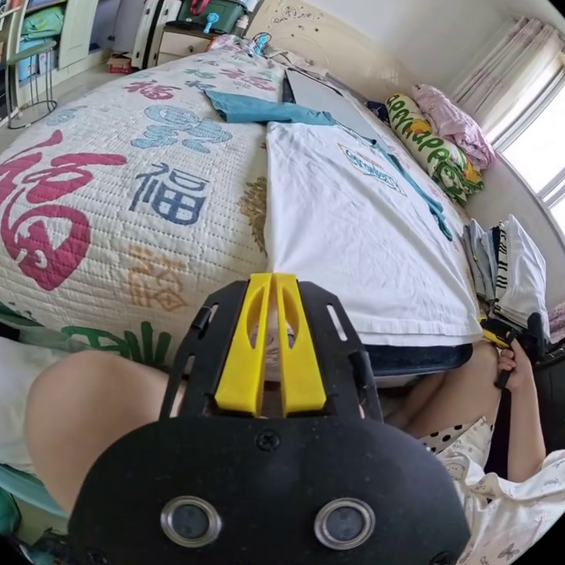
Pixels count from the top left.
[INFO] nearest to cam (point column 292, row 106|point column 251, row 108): point column 251, row 108
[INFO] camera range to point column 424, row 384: 0.498 meters
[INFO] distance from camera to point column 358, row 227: 0.332 meters
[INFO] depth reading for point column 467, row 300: 0.437 meters
